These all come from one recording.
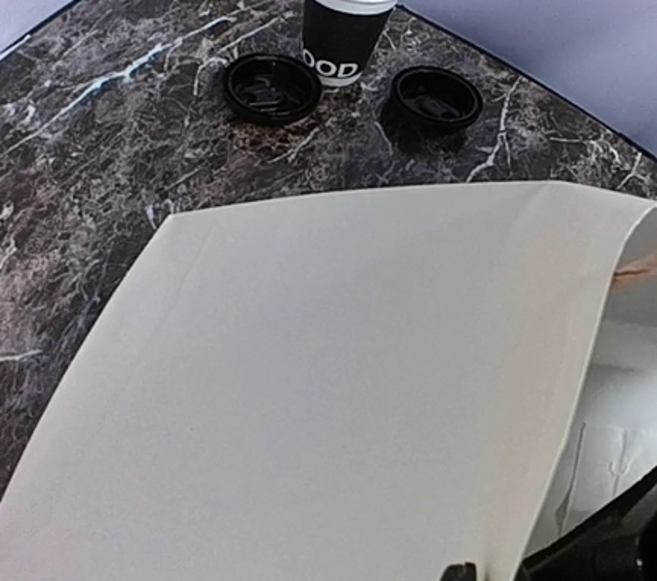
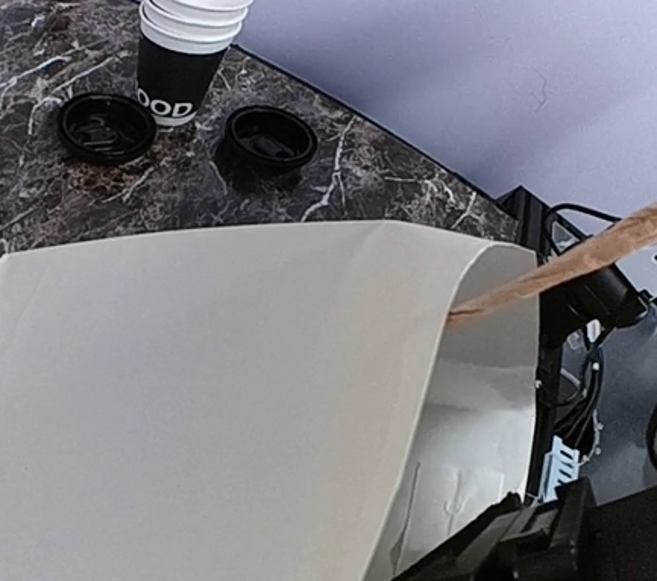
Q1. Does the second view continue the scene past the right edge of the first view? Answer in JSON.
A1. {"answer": "yes"}

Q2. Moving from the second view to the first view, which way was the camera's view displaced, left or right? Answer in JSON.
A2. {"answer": "left"}

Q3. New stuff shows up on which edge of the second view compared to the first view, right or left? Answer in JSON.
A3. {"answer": "right"}

